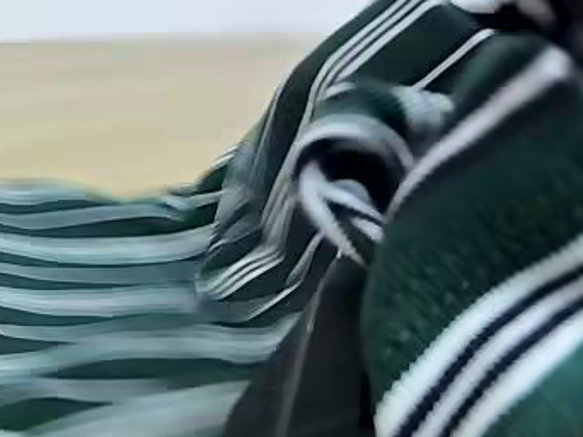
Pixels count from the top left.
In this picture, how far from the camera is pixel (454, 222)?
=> 58 mm
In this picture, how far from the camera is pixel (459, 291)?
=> 56 mm
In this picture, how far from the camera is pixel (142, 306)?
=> 211 mm
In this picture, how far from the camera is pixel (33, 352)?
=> 196 mm
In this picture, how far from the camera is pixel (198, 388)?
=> 175 mm
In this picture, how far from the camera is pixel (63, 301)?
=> 215 mm
